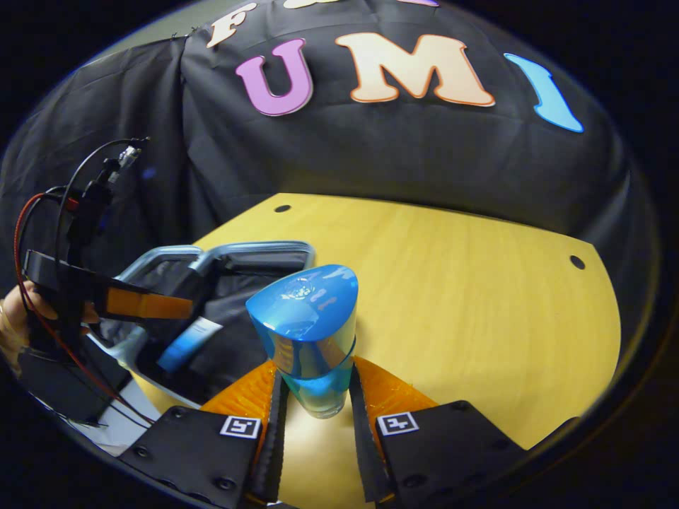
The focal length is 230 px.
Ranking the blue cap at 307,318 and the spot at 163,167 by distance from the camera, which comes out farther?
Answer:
The spot at 163,167
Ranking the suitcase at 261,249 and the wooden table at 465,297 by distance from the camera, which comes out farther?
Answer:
The suitcase
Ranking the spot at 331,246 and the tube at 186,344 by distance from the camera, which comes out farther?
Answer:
The spot at 331,246
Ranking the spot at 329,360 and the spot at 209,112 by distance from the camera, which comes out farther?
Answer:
The spot at 209,112
